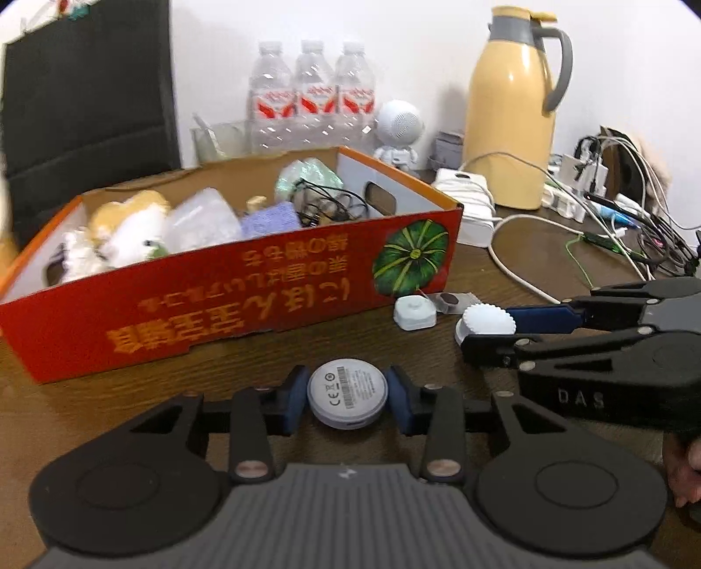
Question: Given 51 cm, is the spot at [159, 237] nearer the camera than that? Reply YES or NO.
Answer: YES.

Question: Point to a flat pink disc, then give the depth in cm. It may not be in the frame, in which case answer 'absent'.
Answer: absent

Question: How far from the camera would you say the white disc @ [347, 391] is? Tell me briefly. It may not be in the frame, in which case answer 'absent'.
Answer: Somewhere near 14.9 cm.

